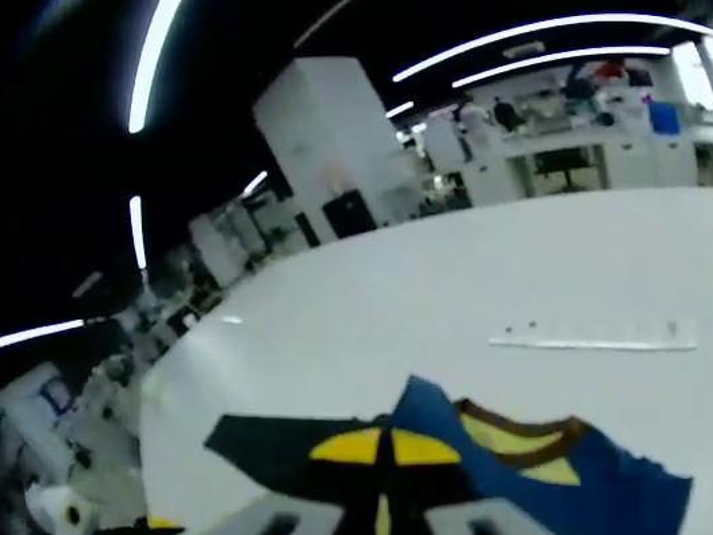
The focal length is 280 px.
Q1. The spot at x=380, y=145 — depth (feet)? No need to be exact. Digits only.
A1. 9

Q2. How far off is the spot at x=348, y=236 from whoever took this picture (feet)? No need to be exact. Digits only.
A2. 9

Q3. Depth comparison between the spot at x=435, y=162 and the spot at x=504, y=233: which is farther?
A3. spot at x=435, y=162

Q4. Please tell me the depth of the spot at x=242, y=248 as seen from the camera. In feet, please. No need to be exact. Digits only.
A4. 19

